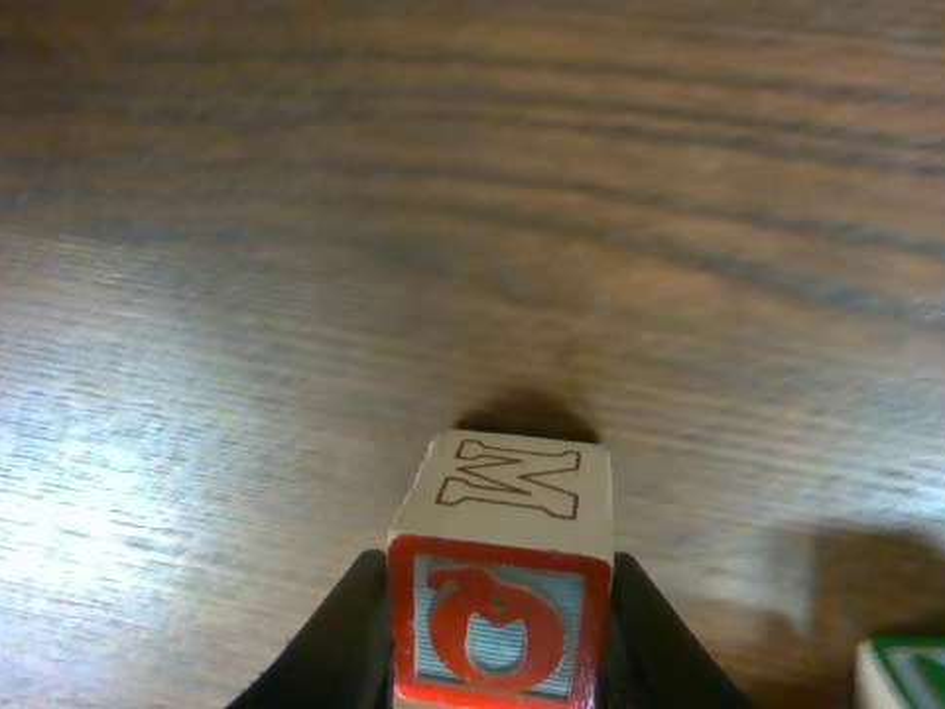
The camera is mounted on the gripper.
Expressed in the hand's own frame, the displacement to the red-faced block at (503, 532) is 0.1 cm to the right, 1.5 cm up and 0.5 cm back.
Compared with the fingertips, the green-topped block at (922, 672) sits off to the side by 7.1 cm to the right.
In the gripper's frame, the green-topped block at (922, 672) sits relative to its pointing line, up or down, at 2.0 cm down.
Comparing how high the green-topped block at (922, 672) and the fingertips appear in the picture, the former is lower.
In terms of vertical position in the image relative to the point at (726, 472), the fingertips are further down.
